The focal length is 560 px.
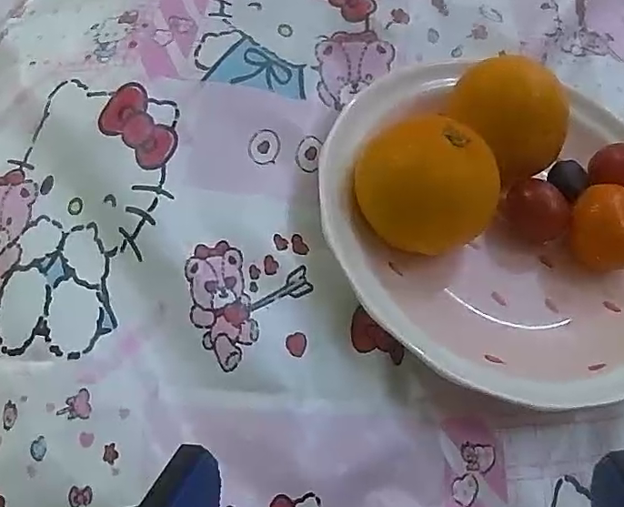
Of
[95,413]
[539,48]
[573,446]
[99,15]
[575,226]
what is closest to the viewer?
[95,413]

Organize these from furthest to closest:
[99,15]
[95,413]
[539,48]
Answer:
[539,48] → [99,15] → [95,413]

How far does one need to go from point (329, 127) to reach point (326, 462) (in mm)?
157

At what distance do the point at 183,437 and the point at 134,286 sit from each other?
63mm

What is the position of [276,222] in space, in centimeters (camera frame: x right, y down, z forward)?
(-1.6, -1.3, 24.1)

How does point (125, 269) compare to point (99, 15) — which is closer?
point (125, 269)

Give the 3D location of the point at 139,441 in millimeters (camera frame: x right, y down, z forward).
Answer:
(-64, 65, 187)

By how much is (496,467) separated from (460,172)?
120mm

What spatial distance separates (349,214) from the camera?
239mm

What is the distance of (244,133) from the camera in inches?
10.18

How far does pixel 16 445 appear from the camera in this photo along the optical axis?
175 millimetres

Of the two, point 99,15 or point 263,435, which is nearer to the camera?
point 263,435

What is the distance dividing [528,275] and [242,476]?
0.160m

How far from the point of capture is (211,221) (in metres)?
0.234

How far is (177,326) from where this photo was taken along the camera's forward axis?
0.700ft

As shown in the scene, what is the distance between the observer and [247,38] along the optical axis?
0.289 meters

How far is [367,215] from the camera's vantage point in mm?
234

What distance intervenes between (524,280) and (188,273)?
6.03 inches

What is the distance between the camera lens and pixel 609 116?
28.4 centimetres

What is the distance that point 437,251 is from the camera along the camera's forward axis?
23.5 centimetres

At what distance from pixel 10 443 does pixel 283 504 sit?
0.105m

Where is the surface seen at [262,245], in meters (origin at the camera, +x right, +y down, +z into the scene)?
(-0.021, -0.004, 0.235)

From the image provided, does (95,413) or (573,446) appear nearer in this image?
(95,413)
